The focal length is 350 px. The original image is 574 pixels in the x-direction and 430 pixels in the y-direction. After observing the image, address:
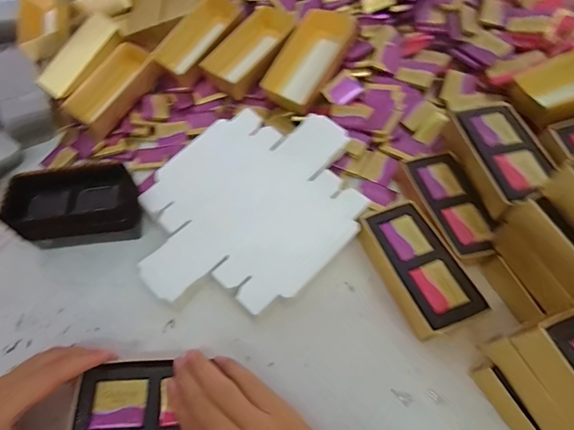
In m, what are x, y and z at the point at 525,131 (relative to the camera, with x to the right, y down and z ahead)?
(0.225, -0.079, 0.360)

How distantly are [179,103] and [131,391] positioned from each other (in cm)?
33.5

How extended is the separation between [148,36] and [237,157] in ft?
0.788

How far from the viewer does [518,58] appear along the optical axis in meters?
0.425

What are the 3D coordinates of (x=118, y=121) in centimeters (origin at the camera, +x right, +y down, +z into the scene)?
(-21.1, -11.7, 41.9)

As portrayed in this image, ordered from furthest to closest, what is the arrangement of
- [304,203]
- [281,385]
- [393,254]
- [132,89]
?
[132,89] > [304,203] > [393,254] > [281,385]

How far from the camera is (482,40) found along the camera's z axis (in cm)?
43.5

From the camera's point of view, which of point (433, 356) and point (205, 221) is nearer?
point (433, 356)

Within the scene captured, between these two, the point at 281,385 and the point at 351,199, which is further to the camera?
the point at 351,199

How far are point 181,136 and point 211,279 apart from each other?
0.637 feet

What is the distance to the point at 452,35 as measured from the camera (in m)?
0.445

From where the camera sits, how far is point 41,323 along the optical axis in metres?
0.303

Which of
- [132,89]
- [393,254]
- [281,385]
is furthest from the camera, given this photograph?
[132,89]

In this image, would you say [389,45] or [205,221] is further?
[389,45]

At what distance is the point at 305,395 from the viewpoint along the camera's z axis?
284mm

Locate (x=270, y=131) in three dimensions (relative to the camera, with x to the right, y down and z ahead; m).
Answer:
(-0.019, -0.093, 0.392)

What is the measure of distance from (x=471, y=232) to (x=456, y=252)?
0.028 m

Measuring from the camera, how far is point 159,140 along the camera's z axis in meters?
0.421

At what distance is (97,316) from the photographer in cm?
31.0

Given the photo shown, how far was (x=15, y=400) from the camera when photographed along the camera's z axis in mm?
219

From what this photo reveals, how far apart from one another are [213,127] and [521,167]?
0.295m

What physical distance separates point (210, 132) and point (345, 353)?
0.259m

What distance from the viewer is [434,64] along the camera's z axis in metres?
0.446
